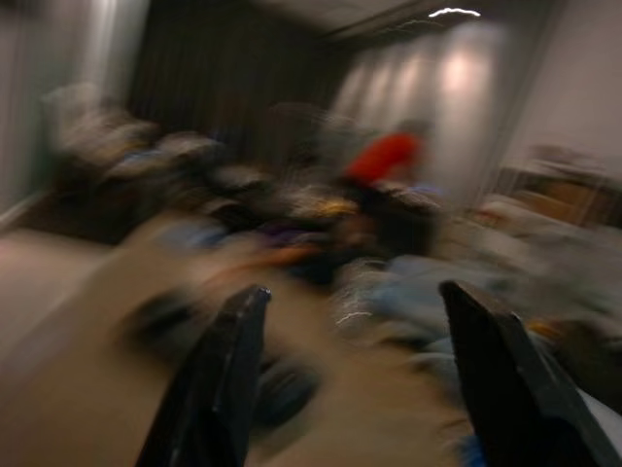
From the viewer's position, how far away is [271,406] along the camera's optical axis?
1.161 ft

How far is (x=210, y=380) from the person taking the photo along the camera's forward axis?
7.0 cm

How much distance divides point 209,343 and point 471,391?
0.057m

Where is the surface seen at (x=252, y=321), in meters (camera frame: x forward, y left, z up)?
(0.092, 0.015, -0.021)

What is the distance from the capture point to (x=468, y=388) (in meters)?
0.087

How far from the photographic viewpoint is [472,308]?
3.58 inches

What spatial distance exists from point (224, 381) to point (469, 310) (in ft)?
0.188

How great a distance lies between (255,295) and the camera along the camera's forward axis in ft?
0.316

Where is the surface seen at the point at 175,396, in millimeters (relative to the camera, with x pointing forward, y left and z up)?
(68, 24, -28)

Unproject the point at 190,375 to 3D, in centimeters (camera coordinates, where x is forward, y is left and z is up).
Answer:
(7.0, 2.3, -2.6)

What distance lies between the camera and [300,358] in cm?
46.1

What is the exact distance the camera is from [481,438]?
0.080m

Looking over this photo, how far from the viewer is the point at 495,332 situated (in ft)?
0.264

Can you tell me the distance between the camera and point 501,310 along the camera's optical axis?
0.282ft

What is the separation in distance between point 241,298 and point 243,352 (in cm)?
1.5
